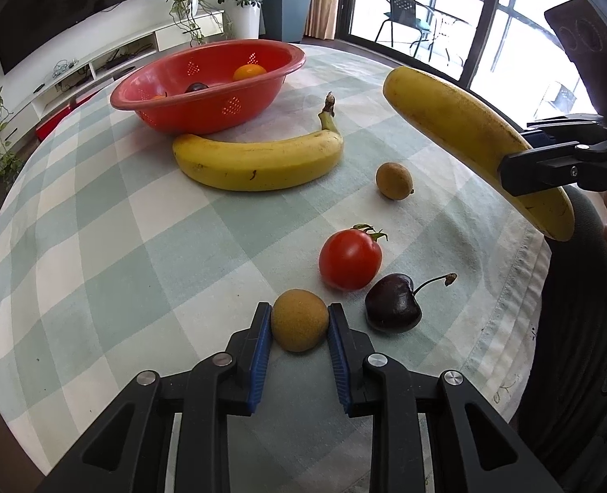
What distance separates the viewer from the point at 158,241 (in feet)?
0.483

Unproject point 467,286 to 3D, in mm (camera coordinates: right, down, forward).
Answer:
(106, 26, 139)

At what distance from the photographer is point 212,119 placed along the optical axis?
0.591 ft

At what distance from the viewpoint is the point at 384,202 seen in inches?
6.88

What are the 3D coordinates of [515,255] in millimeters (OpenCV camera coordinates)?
(171, 7, 152)

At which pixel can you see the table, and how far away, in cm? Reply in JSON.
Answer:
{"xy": [101, 229], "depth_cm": 14.8}

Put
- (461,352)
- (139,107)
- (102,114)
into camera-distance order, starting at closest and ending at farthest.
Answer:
1. (461,352)
2. (139,107)
3. (102,114)

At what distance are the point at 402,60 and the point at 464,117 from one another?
8.215ft

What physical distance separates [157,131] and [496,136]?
0.919 feet

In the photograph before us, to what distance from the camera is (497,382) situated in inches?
4.02

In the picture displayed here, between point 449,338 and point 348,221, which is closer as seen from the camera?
point 449,338

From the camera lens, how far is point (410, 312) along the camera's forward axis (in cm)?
11.3

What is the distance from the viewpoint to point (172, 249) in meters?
0.145

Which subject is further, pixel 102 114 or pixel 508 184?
pixel 102 114

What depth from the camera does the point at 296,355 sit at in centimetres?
11.8

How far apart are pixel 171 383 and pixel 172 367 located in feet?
0.179

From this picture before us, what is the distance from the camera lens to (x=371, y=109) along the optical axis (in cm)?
24.8

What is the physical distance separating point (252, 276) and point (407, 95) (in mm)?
125
